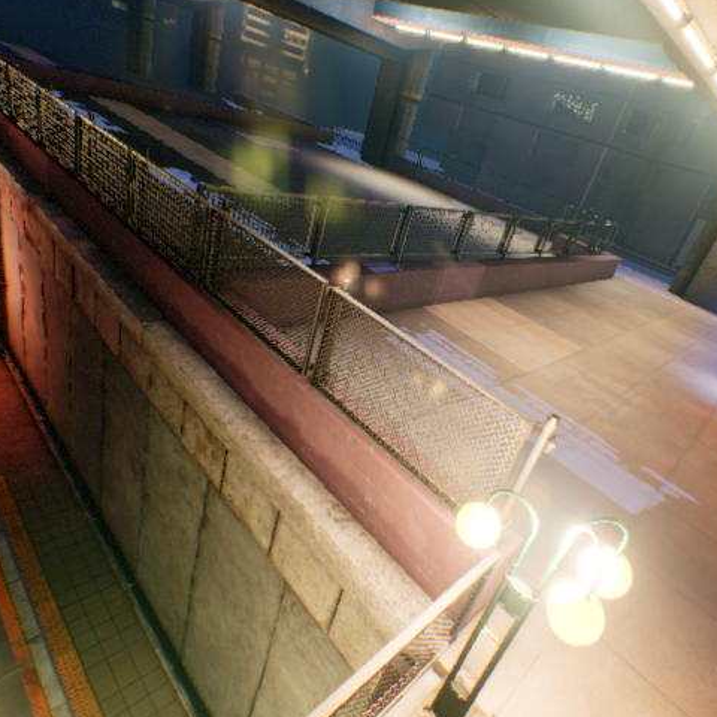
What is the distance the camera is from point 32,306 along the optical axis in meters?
13.4

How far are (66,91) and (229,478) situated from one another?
86.9 feet

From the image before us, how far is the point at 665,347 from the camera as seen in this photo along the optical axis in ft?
44.0

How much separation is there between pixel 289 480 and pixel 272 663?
10.2 feet

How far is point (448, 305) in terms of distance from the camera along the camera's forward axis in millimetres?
11781

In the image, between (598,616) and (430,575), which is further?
(430,575)

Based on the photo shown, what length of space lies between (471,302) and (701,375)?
255 inches

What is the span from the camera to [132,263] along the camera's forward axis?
8.40 m

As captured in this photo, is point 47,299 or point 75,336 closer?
point 75,336

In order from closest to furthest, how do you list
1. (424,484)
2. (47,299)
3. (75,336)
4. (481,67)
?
(424,484)
(75,336)
(47,299)
(481,67)

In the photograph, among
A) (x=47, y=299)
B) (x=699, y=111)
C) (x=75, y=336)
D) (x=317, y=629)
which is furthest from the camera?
(x=699, y=111)

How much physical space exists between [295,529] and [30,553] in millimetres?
8439

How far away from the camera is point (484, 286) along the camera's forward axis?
12.7m

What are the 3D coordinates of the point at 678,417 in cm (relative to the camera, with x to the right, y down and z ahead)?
(668, 121, 943)

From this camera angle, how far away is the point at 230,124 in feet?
100

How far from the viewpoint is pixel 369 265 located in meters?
9.84

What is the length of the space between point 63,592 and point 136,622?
5.27ft

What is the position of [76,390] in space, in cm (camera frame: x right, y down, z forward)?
(-631, 69, 1149)

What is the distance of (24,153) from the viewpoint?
12090 mm

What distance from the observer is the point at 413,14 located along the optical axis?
894 inches

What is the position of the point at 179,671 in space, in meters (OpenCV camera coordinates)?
(-3.20, 5.69, 9.30)

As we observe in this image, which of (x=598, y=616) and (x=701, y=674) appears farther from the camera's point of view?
(x=701, y=674)

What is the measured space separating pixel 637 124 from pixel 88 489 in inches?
1464
